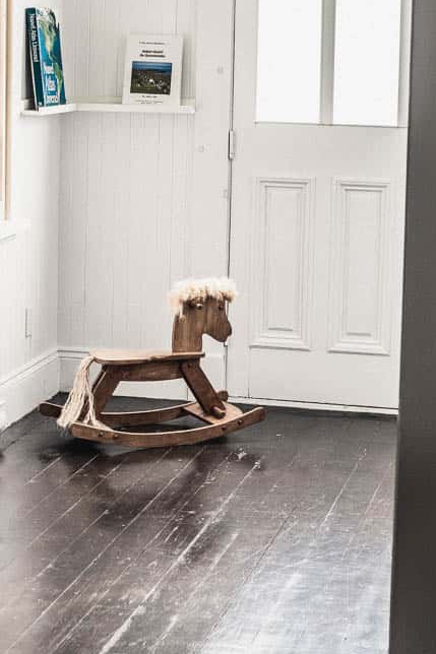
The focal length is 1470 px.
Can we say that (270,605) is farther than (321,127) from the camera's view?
No

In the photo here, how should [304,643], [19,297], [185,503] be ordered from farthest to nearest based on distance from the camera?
[19,297] > [185,503] > [304,643]

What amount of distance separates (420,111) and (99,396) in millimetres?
3302

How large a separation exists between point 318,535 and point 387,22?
2.60 metres

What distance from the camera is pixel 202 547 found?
5.06m

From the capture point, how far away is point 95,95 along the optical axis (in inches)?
279

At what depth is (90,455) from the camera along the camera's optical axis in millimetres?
6140

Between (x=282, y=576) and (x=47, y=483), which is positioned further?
(x=47, y=483)

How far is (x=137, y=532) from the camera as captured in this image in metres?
5.18

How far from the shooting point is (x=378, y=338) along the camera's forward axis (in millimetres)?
6863

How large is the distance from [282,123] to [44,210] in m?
1.19

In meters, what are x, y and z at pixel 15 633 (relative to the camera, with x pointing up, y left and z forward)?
(-0.88, 0.58, 4.28)

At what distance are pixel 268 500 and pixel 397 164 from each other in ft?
6.24

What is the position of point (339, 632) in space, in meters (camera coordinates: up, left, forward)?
(-0.89, -0.35, 4.37)

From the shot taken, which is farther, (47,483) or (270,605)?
(47,483)

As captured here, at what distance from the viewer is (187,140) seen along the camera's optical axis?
6.93 metres

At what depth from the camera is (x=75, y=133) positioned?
706 centimetres

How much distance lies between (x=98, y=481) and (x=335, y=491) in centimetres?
92

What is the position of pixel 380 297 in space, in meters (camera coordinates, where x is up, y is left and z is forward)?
(0.14, -0.75, 6.81)

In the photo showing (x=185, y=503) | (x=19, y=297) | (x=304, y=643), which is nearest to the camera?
(x=304, y=643)

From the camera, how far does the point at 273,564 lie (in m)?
4.93

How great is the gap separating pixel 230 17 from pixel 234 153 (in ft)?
2.09

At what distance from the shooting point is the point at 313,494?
5711 millimetres
